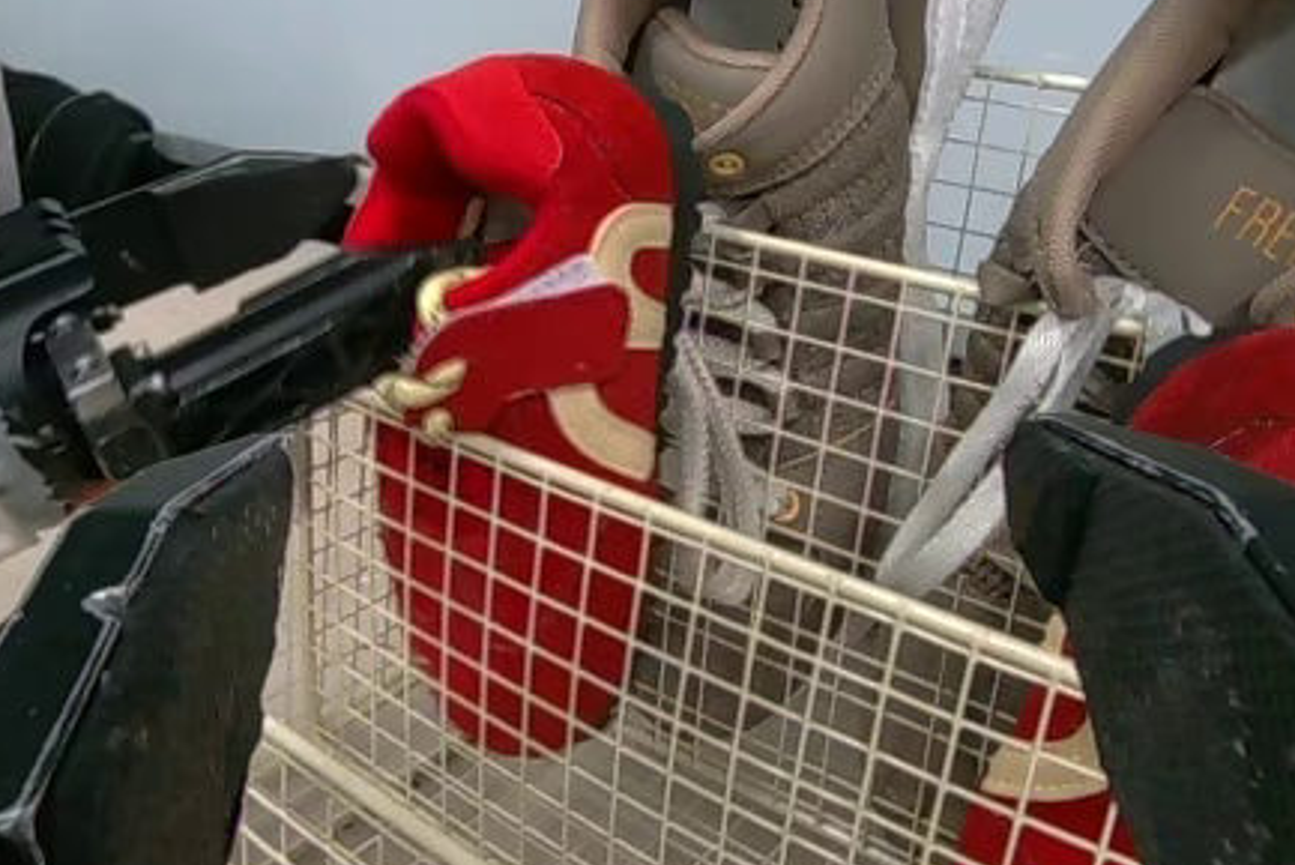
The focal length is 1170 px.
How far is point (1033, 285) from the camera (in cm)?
23.9
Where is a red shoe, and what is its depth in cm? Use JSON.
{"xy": [542, 351], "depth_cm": 23.1}
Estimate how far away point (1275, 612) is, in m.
0.066
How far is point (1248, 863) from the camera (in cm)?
6.9
